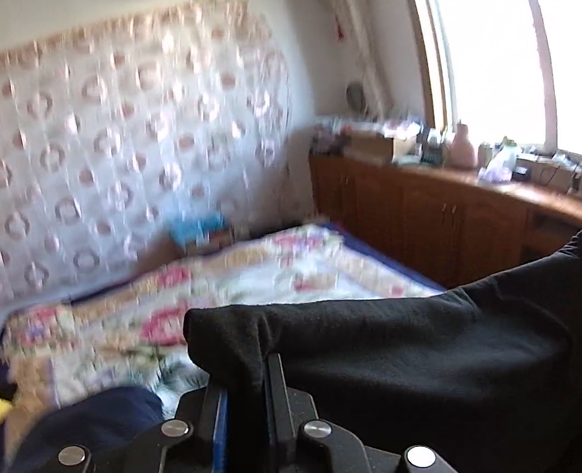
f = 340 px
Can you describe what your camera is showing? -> A dark piece of fabric is held up in front of my gripper in a bedroom, with a floral-covered bed, a patterned curtain and wooden cabinets beneath a bright window.
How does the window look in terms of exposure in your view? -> Overexposed, nearly white
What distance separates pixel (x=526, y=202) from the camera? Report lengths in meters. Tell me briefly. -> 1.12 metres, roughly.
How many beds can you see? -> One
